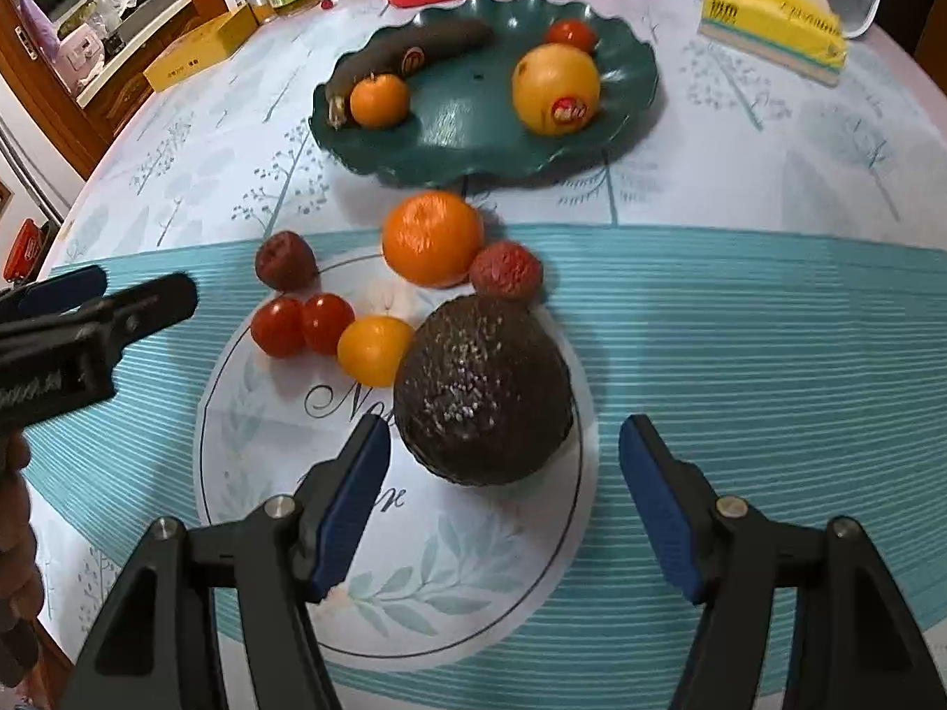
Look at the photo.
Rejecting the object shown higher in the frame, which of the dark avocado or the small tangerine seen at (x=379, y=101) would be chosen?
The dark avocado

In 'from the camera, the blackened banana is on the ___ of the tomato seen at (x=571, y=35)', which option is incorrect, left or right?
Right

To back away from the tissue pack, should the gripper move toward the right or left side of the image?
Left

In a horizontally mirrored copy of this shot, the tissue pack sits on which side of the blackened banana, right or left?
Left

